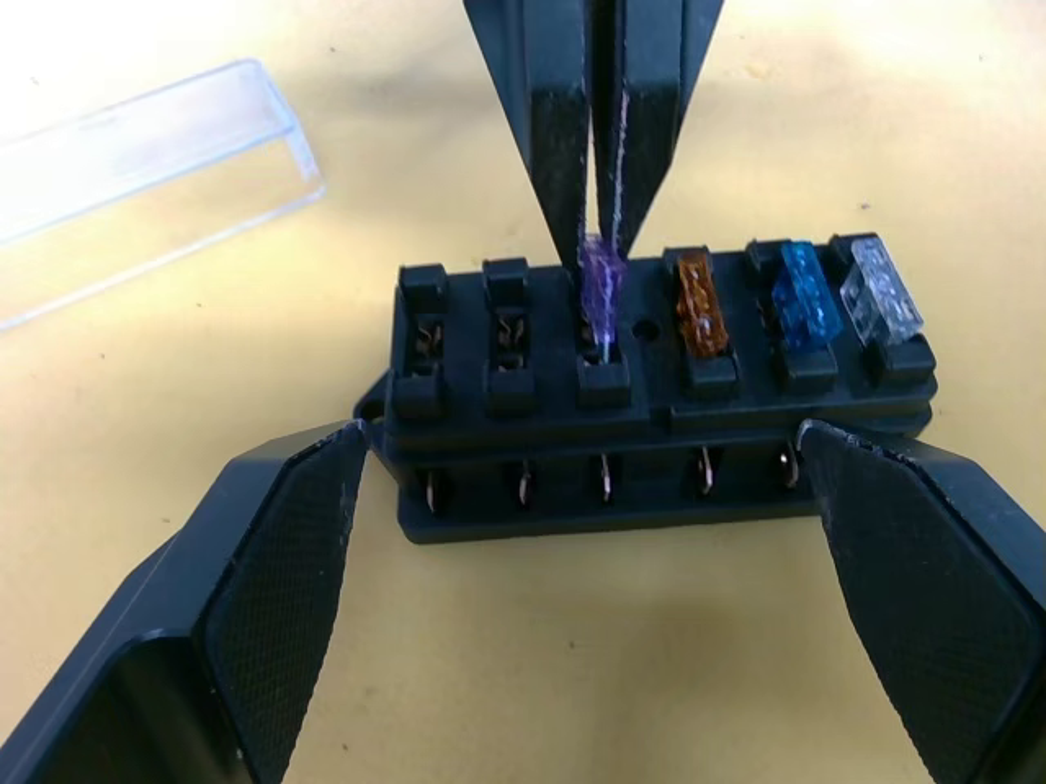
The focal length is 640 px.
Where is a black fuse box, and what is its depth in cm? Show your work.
Position in the image: (510, 433)
Edges: (356, 408), (933, 368)
Size in pixels = √((933 − 356)² + (408 − 368)²) = 578 px
Physical size ≈ 10.5 cm
Distance from the camera = focal length × physical size / size in pixels = 640 × 10.5 / 578 = 11.6 cm
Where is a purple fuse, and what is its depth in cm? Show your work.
Position in the image: (600, 262)
Edges: (603, 239), (603, 358)
Size in pixels = 358 − 239 = 119 px
Physical size ≈ 2.0 cm
Distance from the camera = focal length × physical size / size in pixels = 640 × 2.0 / 119 = 10.8 cm
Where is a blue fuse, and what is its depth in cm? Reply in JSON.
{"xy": [808, 314], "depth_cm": 10.5}
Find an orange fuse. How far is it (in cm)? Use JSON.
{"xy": [703, 327], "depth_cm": 10.9}
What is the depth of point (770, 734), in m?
0.096
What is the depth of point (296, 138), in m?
0.185
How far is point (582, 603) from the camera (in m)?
0.116
